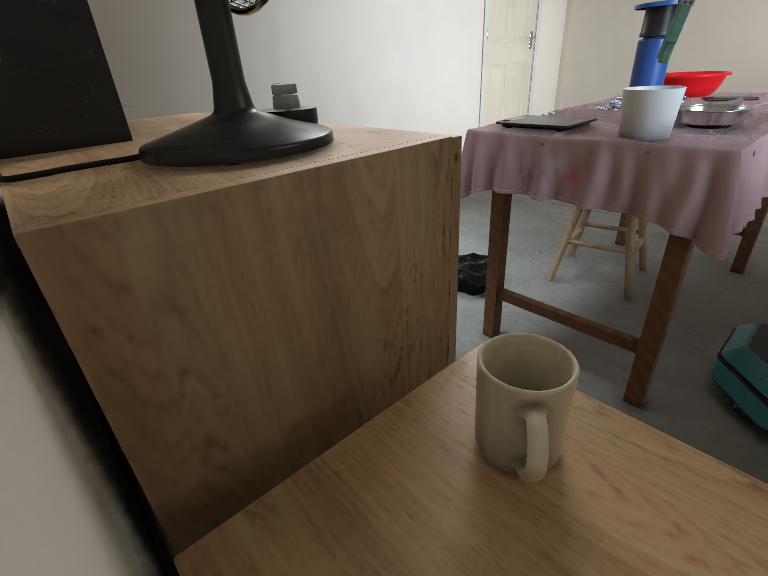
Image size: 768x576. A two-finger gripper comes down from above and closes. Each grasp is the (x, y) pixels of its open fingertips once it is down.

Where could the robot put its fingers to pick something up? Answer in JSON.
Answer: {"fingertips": [[468, 387], [582, 406]]}

